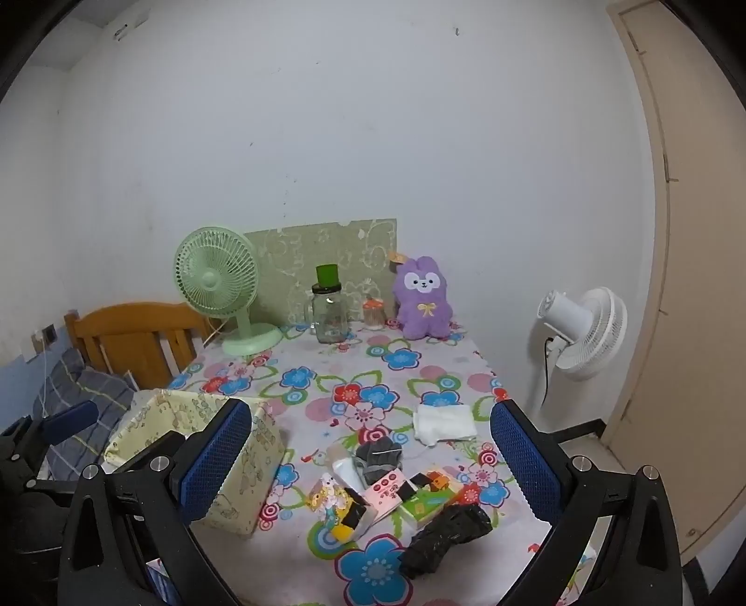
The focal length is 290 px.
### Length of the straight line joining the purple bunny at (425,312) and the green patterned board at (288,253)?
40.8 cm or so.

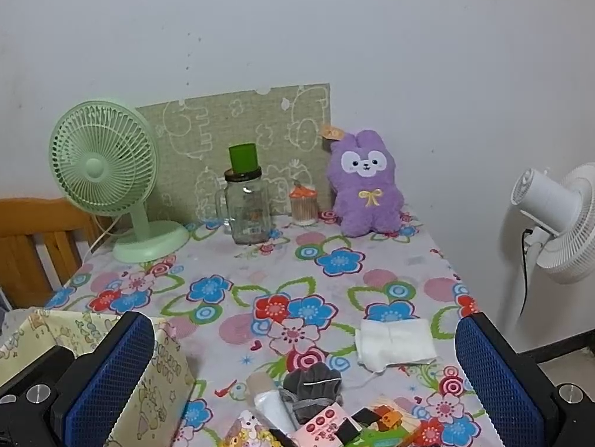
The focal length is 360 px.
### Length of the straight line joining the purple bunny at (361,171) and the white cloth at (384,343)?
39.0 cm or so.

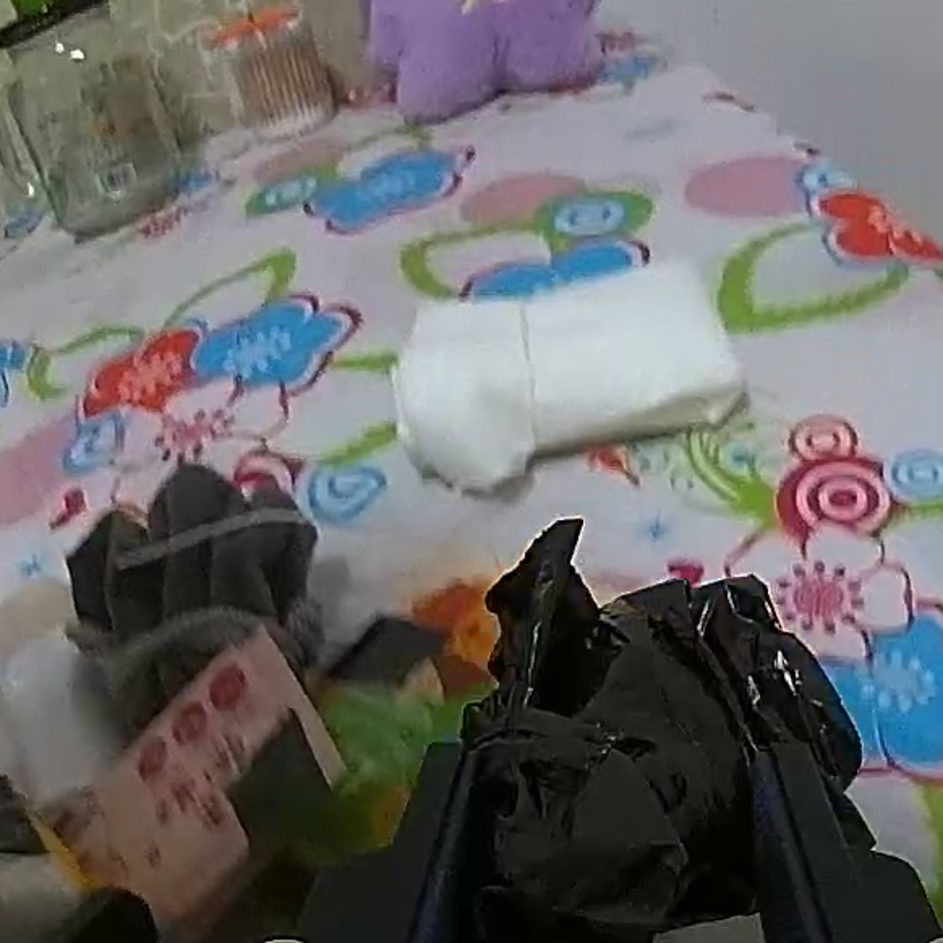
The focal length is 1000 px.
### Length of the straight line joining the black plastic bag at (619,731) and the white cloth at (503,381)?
14.6 cm or so.

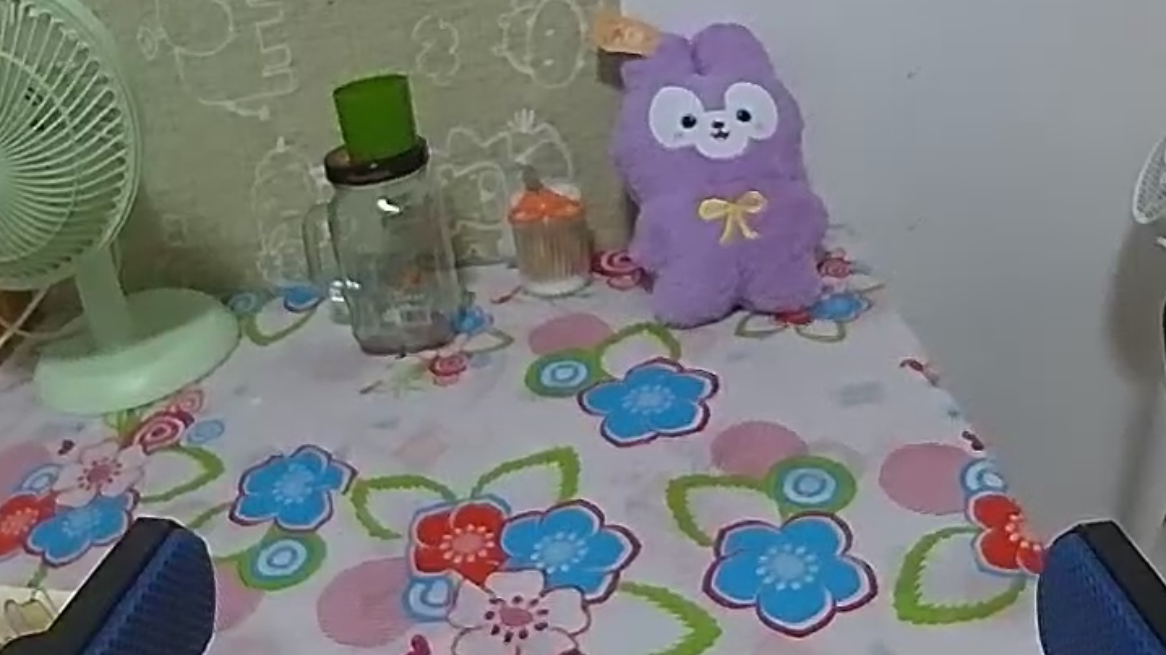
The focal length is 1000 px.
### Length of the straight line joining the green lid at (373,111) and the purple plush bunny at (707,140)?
22.8 cm or so.

